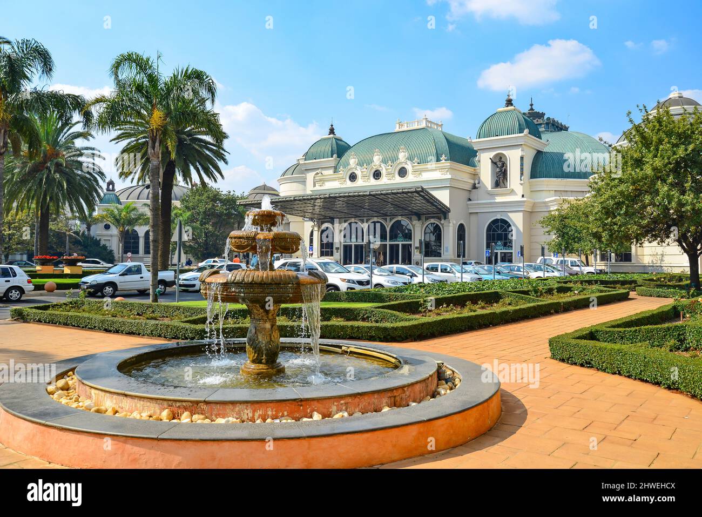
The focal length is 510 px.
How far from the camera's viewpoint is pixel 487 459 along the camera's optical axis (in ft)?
15.4

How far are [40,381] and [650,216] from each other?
23520mm

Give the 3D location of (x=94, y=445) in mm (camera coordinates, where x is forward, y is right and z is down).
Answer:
(4293, -2138, 1559)

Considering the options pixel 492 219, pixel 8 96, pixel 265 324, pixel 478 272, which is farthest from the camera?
pixel 492 219

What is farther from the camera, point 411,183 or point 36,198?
point 411,183

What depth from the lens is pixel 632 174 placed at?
867 inches

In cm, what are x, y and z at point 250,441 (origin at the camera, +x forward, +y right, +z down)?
(418, -82, 149)

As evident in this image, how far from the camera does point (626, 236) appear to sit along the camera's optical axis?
23359 millimetres

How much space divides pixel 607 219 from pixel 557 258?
64.3 ft

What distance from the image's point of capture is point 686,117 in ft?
73.2

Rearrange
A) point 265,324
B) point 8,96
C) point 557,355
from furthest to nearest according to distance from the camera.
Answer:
point 8,96
point 557,355
point 265,324

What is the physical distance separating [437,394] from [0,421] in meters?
4.75

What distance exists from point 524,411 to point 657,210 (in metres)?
19.2

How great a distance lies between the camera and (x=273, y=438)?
13.8ft

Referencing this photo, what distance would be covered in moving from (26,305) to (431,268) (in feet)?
71.4

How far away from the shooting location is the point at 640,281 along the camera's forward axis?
2642cm

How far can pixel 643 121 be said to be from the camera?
23516 mm

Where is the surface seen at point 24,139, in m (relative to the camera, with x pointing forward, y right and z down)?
(23.91, -15.17, -5.52)

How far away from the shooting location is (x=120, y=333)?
1270 cm

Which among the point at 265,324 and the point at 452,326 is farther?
the point at 452,326

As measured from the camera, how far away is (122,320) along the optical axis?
1266 cm
